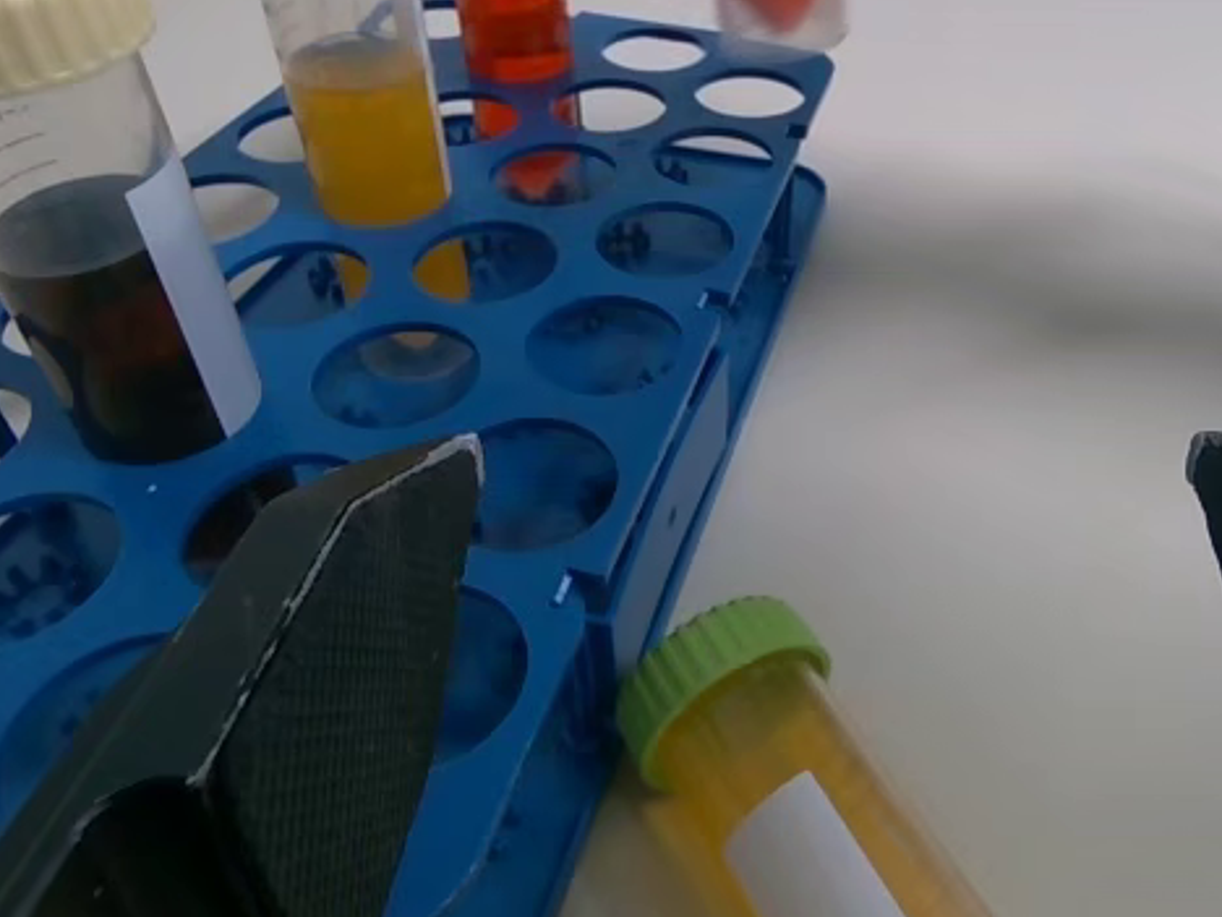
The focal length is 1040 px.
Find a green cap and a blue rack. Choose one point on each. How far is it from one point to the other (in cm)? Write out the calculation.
Green cap: at (737, 636), depth ≈ 15.9 cm
Blue rack: at (599, 356), depth ≈ 19.8 cm
Gap in the image plane ≈ 5.1 cm
Depth gap = 19.8 - 15.9 = 3.9 cm
Distance = √(gap in the image plane² + depth gap²) = √(5.1² + 3.9²) = 6.4 cm
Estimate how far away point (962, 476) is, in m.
0.223
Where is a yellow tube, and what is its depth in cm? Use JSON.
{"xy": [855, 910], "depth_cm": 12.9}
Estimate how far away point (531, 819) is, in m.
0.159
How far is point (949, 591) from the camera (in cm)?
20.0
